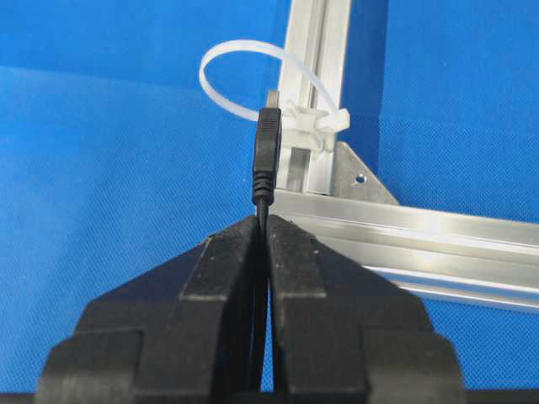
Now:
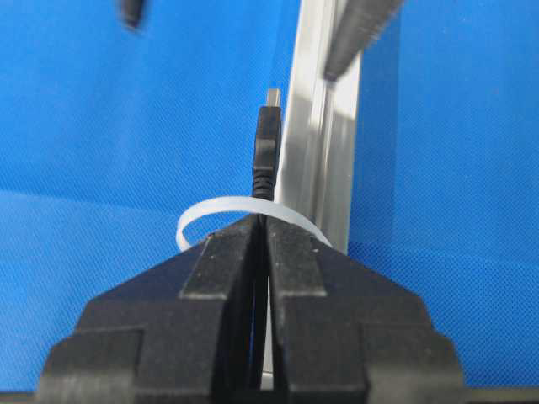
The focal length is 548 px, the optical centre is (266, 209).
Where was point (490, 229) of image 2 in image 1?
[463, 105]
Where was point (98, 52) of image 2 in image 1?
out of view
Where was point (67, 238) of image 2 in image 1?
[111, 109]
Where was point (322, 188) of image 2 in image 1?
[321, 61]
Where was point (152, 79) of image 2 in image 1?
out of view
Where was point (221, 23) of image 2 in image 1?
out of view
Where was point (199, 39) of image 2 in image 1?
out of view
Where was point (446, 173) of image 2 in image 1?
[428, 62]
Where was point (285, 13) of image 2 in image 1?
out of view
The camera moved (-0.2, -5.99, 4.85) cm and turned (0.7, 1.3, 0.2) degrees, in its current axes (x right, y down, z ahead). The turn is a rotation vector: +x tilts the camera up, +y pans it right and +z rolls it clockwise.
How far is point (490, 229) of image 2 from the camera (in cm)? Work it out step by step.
Same point in image 1: (463, 105)
Lens distortion: small
Without the rotation = (463, 105) rotated by (-0.7, -1.3, -0.2) degrees = (448, 112)
Shift in y = 112 - 229 = -117 px
Pixels from centre = 112 - 209 = -97 px
Depth = (focal length · move down - pixels from centre · move ahead) / shift = (548 · (-5.99) - (-97) · 4.85) / (-117) = (-3282.52 - (-470.45)) / (-117) = -2812.07 / (-117) = 24.0 cm
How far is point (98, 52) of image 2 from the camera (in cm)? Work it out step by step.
Same point in image 1: out of view, so can't triangulate
Estimated depth ≈ 27.4 cm
